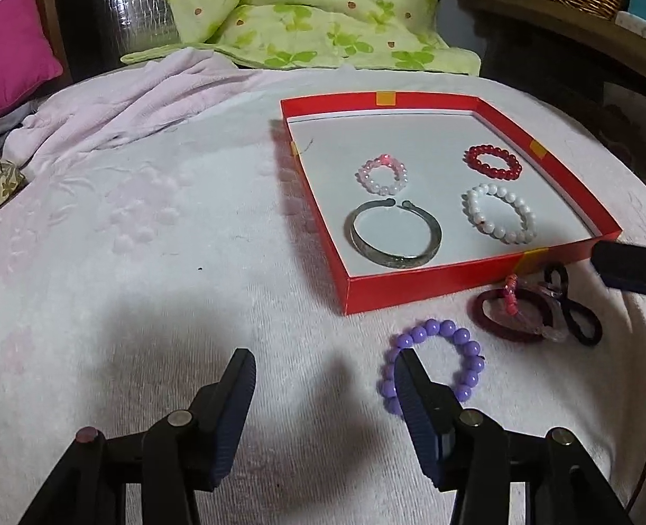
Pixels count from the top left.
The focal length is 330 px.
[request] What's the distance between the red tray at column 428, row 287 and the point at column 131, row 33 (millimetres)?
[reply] distance from the red tray at column 428, row 287 to the point at column 131, row 33 is roughly 1038 millimetres
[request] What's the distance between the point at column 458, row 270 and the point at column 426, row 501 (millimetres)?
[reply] distance from the point at column 458, row 270 to the point at column 426, row 501 is roughly 122 millimetres
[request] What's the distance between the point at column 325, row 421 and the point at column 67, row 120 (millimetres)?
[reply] distance from the point at column 325, row 421 to the point at column 67, row 120 is roughly 577 millimetres
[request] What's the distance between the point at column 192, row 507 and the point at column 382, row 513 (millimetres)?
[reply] distance from the point at column 192, row 507 to the point at column 382, row 513 is roughly 106 millimetres
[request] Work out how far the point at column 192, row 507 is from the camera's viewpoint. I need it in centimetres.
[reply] Measured from the camera, the point at column 192, row 507 is 4.9 centimetres away.
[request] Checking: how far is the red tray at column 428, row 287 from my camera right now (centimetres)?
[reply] The camera is separated from the red tray at column 428, row 287 by 17.7 centimetres.
